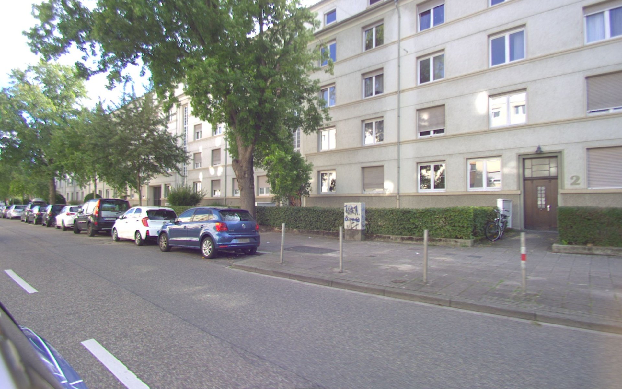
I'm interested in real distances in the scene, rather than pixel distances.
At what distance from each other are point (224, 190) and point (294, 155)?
1694 centimetres

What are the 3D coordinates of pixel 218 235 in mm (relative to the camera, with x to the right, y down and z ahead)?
(-2353, 1103, 8699)

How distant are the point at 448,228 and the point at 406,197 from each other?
8684mm

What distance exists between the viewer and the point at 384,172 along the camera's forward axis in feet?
65.4

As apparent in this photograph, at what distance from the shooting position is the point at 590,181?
13.7 metres

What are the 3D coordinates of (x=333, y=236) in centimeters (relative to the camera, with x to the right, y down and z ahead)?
(111, 171, 1313)

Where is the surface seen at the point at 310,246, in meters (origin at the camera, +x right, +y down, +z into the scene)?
(0.15, 1.71, 10.78)

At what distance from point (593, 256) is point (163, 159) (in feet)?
76.8

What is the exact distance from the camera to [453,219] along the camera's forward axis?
33.5 ft

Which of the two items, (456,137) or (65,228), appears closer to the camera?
(456,137)

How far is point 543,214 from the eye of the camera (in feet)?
48.8

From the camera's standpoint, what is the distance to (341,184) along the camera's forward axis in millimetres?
21972

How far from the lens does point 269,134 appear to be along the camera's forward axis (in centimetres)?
1612

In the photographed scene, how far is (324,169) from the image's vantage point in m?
23.0

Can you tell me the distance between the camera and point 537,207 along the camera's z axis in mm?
15017

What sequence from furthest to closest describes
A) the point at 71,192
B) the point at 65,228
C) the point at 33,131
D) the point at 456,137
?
the point at 71,192 > the point at 33,131 > the point at 65,228 > the point at 456,137

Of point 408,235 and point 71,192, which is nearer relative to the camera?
point 408,235

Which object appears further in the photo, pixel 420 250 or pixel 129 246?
pixel 129 246

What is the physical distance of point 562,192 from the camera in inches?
557

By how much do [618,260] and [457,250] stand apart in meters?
3.33

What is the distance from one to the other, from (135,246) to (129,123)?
598 inches

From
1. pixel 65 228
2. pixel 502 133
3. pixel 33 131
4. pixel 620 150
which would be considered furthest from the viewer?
pixel 33 131

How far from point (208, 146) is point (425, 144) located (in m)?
22.4
